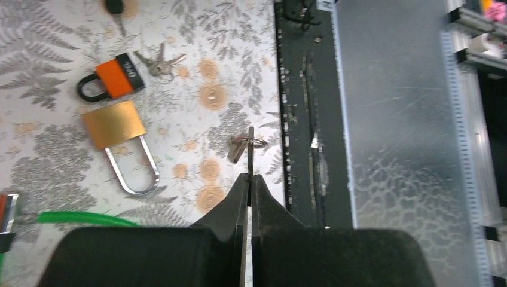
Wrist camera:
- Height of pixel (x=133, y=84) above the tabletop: 2.2 cm
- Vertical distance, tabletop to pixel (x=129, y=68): 2.4 cm
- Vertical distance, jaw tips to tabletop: 21.2 cm
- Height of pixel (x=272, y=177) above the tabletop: 0.0 cm
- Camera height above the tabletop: 35.1 cm
